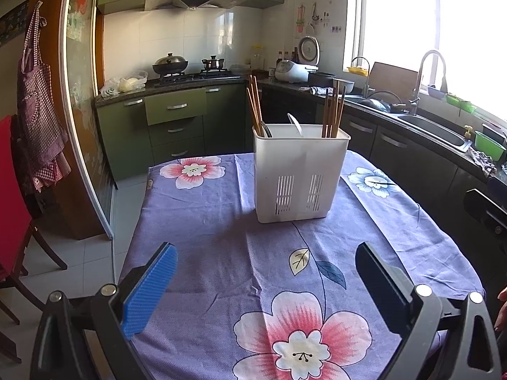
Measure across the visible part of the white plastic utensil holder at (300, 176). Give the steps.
Real size: about 13.6 cm
Opposite edges: (254, 173), (340, 172)
Size in pixels = sqrt((340 - 254)^2 + (173 - 172)^2) = 86 px
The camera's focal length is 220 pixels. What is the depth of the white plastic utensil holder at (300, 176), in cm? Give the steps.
Distance from the camera = focal length * real size / size in pixels = 220 * 13.6 / 86 = 34.8 cm
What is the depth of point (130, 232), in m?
1.231
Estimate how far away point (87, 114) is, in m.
1.043
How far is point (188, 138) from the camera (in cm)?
173.1
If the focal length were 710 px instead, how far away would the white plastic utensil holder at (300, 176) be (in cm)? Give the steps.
Distance from the camera = focal length * real size / size in pixels = 710 * 13.6 / 86 = 112.3 cm
